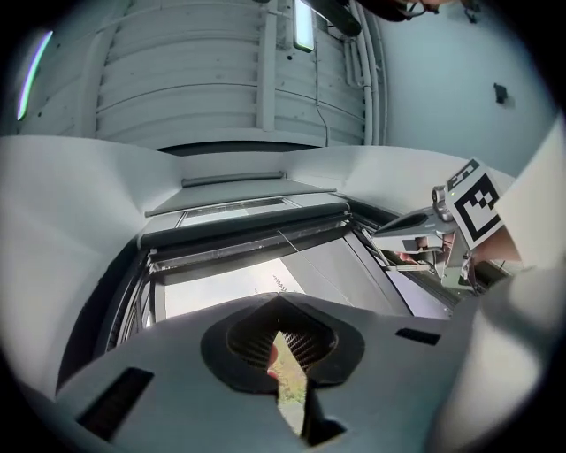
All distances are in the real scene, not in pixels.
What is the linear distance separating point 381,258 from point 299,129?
141.7 cm

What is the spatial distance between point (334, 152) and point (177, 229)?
68.8 cm

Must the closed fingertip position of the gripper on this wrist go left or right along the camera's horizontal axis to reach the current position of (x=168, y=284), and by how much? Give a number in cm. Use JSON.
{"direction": "left", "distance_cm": 31.0}

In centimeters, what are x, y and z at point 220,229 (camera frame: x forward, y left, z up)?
(32.4, 15.6, -1.2)

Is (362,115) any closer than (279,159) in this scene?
No

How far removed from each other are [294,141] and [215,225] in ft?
3.804

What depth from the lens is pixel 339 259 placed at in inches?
19.18

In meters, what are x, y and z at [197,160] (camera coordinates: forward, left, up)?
(0.763, 0.564, 0.430)

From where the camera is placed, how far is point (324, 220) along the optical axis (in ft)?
1.463

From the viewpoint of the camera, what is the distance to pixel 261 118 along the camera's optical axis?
0.972m

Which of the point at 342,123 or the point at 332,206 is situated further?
the point at 342,123

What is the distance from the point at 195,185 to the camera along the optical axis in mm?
779

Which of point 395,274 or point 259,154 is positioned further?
point 259,154

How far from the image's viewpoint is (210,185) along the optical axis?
30.70 inches

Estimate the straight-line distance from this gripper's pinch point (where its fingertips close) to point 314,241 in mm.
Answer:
358

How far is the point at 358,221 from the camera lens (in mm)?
458

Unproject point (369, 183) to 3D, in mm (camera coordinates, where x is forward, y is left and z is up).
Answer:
(457, -338, 160)

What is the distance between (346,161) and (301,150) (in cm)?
37.3

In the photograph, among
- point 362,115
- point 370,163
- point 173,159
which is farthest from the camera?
point 362,115

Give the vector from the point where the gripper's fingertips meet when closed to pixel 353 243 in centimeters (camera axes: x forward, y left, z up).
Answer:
(37.3, -26.8, -2.0)

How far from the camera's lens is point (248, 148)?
1015 mm

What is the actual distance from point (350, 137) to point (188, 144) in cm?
192.5

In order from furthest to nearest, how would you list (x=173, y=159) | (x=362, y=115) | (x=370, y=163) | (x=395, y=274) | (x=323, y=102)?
1. (x=362, y=115)
2. (x=323, y=102)
3. (x=173, y=159)
4. (x=370, y=163)
5. (x=395, y=274)

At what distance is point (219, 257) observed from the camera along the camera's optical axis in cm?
32.0

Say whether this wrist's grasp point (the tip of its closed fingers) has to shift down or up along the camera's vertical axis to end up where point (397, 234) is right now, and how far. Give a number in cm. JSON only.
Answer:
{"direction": "up", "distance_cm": 4.0}

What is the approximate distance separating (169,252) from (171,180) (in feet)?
1.657

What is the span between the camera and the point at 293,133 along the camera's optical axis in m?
1.094
